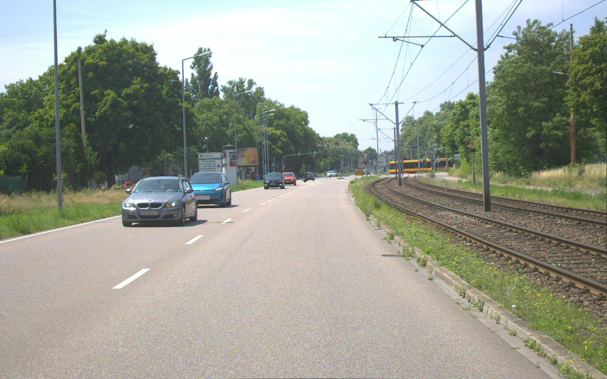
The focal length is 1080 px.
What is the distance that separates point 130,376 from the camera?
7.98 metres

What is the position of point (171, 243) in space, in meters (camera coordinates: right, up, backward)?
(-2.65, -1.17, -22.07)

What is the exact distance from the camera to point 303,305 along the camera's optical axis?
1214 centimetres

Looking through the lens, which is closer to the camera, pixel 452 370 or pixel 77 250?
pixel 452 370

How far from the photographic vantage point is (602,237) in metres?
21.8

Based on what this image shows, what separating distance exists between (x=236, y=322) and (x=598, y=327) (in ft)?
11.4

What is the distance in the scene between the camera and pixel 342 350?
9225 millimetres

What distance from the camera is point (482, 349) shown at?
30.0ft

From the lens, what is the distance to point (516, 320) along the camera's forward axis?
10.4 meters

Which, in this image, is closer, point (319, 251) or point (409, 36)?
point (319, 251)

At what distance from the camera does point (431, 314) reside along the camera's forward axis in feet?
37.3

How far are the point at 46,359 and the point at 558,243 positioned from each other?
47.0 ft

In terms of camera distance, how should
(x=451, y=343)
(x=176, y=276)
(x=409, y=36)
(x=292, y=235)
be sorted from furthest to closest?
(x=409, y=36) > (x=292, y=235) > (x=176, y=276) > (x=451, y=343)

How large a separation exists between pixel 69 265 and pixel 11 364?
8991mm

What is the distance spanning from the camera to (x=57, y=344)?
9.43m

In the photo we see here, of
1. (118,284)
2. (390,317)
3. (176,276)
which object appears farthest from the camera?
(176,276)

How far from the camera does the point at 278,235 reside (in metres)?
24.7

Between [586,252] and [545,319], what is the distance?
9.55 metres

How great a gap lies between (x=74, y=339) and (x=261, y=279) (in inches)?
225

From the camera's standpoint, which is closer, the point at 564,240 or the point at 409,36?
the point at 564,240

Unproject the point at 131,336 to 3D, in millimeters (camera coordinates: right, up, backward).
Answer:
(-1547, -1369, -9889)

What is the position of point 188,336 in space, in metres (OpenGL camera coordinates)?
(-1.03, -1.36, -9.84)

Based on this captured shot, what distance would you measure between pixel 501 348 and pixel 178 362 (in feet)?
9.13
